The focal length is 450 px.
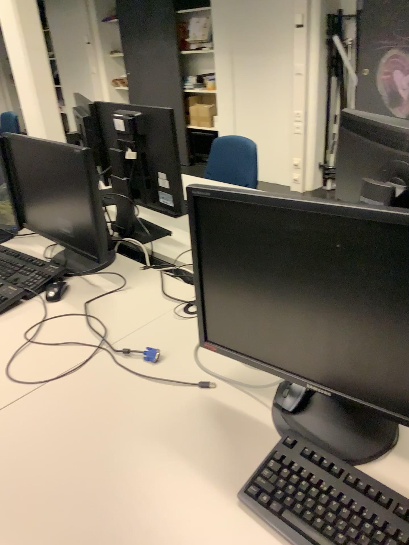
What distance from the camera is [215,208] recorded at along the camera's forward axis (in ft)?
2.74

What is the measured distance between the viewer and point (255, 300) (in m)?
0.86

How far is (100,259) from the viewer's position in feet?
5.17

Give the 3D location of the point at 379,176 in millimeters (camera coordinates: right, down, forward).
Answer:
(488, -250, 1254)

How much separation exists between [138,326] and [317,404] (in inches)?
21.9

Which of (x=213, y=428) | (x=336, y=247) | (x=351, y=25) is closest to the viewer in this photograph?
(x=336, y=247)

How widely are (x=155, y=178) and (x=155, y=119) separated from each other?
219mm

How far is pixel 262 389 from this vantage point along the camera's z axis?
1025 mm

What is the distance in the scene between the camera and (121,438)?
36.4 inches

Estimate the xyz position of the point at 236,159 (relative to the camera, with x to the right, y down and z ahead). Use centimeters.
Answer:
(18, -58, 243)

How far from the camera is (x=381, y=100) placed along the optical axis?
361cm

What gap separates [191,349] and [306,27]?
356 centimetres

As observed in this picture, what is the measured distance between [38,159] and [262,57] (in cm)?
333

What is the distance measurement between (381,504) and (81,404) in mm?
641

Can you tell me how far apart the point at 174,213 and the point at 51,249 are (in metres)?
0.56

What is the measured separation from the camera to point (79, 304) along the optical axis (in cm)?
141

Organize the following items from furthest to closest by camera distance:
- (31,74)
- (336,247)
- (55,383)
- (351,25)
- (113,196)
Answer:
1. (351,25)
2. (31,74)
3. (113,196)
4. (55,383)
5. (336,247)

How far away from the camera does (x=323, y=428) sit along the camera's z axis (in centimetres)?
89

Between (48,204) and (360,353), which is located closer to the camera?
(360,353)

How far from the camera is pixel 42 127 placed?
10.9 feet

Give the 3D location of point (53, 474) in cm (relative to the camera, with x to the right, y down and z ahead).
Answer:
(-29, 40, 86)

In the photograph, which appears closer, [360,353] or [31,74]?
[360,353]

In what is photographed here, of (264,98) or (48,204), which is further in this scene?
(264,98)
